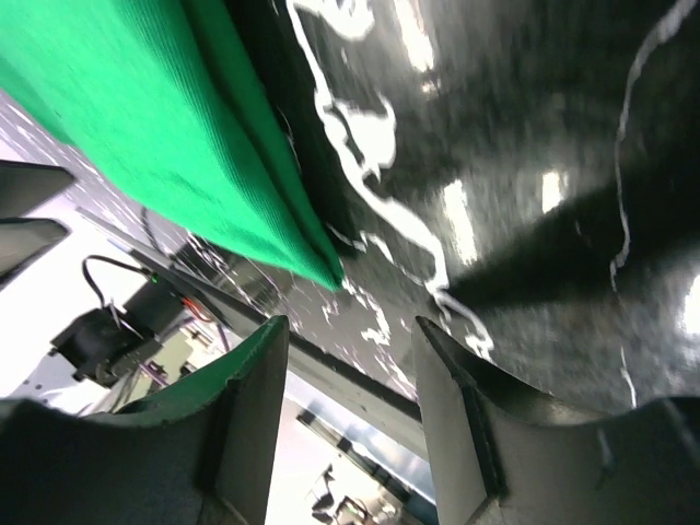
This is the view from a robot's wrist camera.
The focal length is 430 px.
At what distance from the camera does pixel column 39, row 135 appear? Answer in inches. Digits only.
14.4

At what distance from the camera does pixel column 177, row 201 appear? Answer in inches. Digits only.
6.9

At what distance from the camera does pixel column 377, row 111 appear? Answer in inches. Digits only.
3.5

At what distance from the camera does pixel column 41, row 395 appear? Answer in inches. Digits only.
18.2

